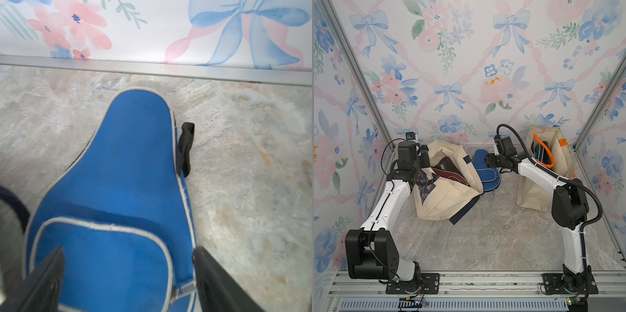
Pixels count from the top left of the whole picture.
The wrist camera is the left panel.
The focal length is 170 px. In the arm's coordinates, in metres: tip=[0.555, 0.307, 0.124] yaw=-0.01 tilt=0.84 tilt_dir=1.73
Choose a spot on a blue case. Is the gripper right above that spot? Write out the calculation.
Blue case: pixel (124, 167)
Going straight down, the gripper lands at: (147, 245)
Error right in the image ≈ -0.025 m
Error up in the image ≈ 0.070 m
Image right, in the arm's axes = (cos(yaw), sin(yaw)) = (cos(-0.01), sin(-0.01)) = (1.000, -0.010)
Image up, in the arm's axes = (-sin(yaw), cos(yaw)) = (0.010, 1.000)
Move = error right × image right + error up × image up = -0.025 × (1.000, -0.010) + 0.070 × (0.010, 1.000) = (-0.024, 0.070) m
Target = tip + move = (0.555, 0.307) + (-0.024, 0.070) = (0.531, 0.377) m
Distance to move = √((-0.024)² + 0.070²) = 0.074 m
Lined up (within 0.02 m)? 0.074 ≥ 0.02, so no
